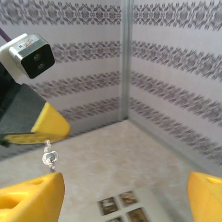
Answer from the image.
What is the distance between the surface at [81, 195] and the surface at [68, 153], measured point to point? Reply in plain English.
I get 21 cm.
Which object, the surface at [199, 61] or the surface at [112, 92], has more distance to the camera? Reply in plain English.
The surface at [112, 92] sits farther back.
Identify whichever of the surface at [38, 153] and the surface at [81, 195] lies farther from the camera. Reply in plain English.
I'd go with the surface at [38, 153].
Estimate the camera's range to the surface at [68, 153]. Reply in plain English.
The surface at [68, 153] sits about 71 cm away.
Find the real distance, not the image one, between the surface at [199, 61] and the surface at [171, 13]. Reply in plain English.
Straight line: 20 cm.
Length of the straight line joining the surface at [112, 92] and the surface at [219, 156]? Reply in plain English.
Close to 54 cm.
